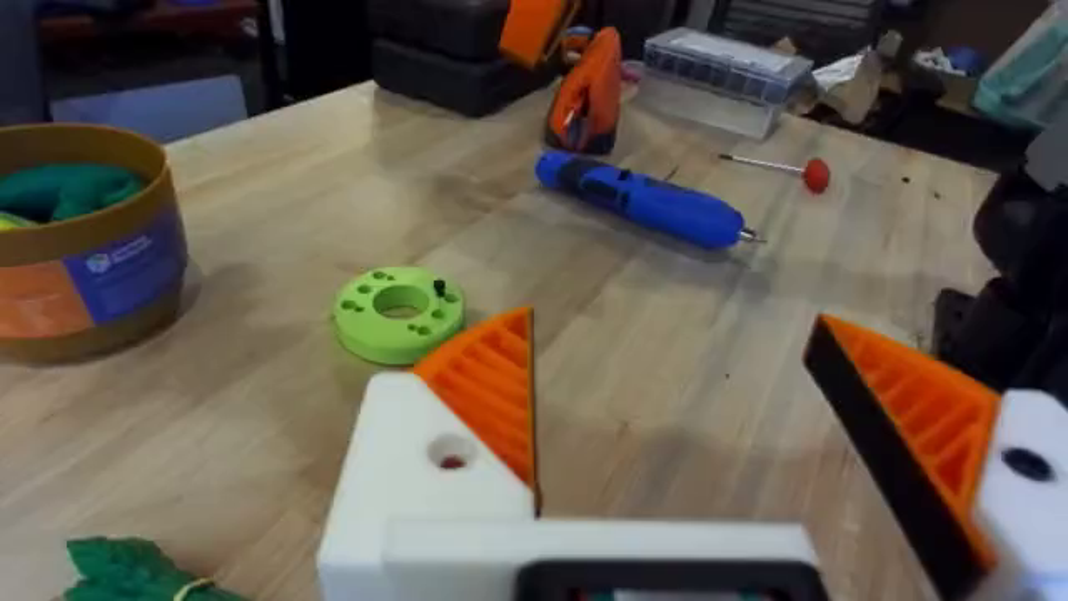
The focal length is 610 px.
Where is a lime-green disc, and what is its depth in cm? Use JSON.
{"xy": [397, 306], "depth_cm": 43.8}
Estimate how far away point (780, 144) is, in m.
0.798
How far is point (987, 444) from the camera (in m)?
0.159
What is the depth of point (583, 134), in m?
0.673
